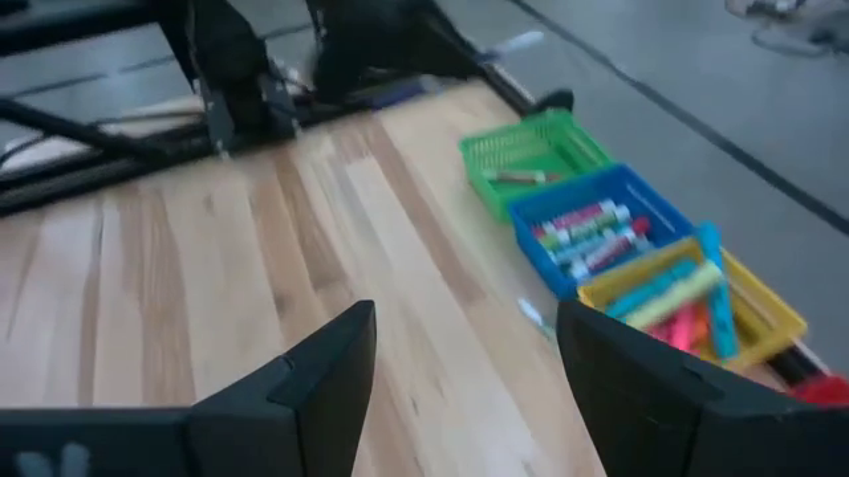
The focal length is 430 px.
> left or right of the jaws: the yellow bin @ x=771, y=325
right
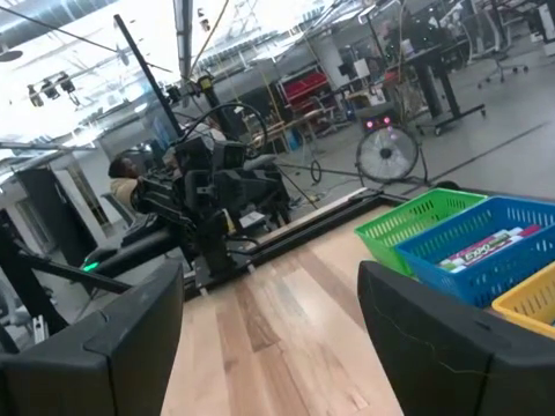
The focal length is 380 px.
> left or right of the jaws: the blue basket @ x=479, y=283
right
